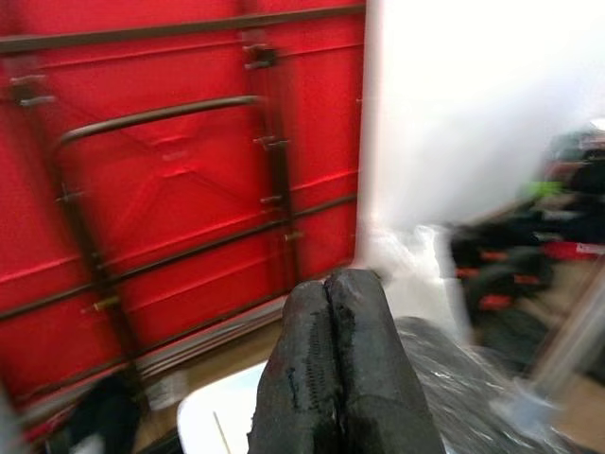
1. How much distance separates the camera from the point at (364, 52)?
79.0 centimeters
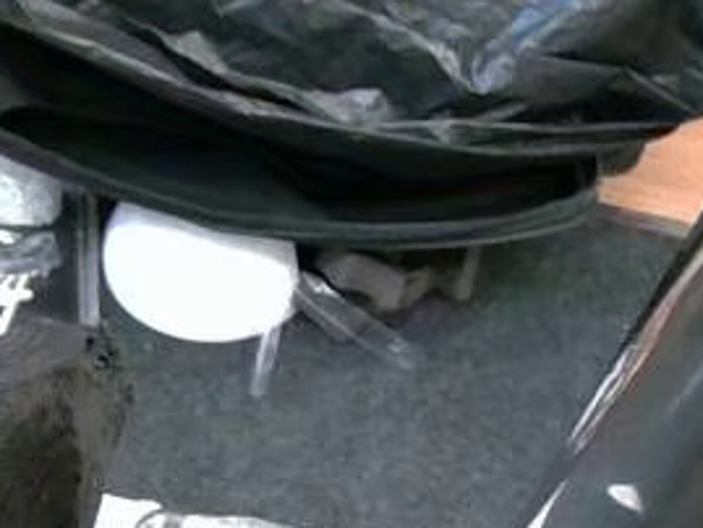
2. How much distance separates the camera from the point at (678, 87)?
43.3 centimeters
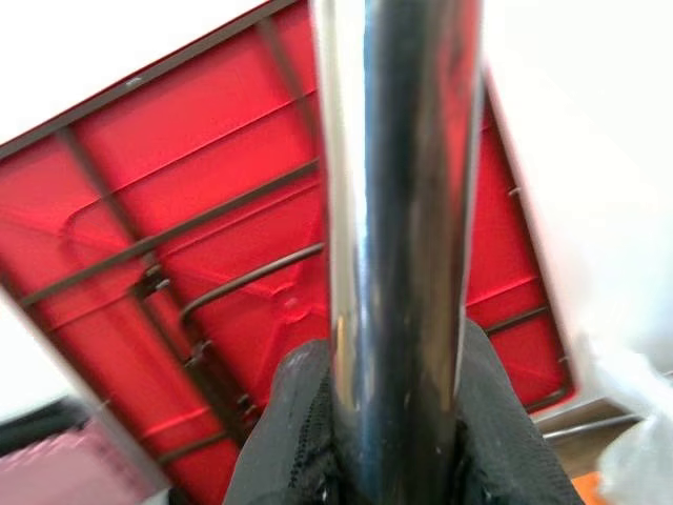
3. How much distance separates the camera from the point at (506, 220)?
71.3 centimeters
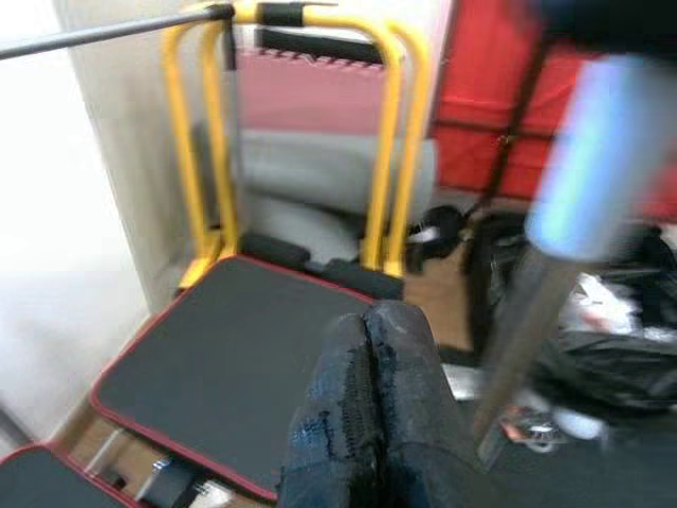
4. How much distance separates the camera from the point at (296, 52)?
124.8 centimeters
